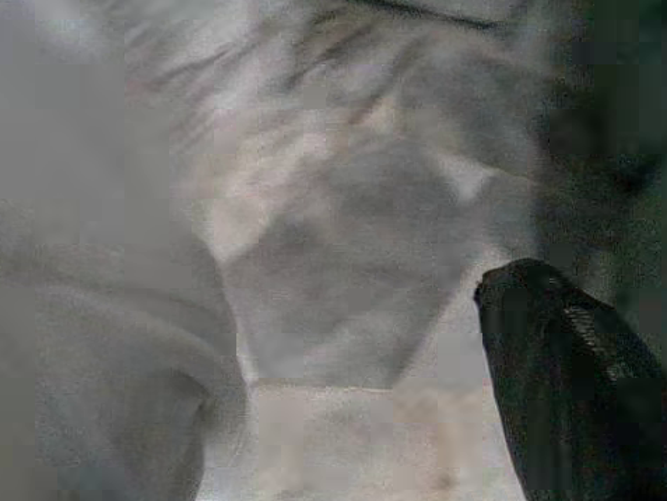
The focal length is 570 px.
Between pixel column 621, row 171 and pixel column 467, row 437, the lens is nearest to pixel column 467, row 437.
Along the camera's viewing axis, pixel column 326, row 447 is 0.74 m out.
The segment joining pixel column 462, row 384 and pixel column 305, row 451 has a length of 0.24 m.
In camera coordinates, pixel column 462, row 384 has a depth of 0.81 m.
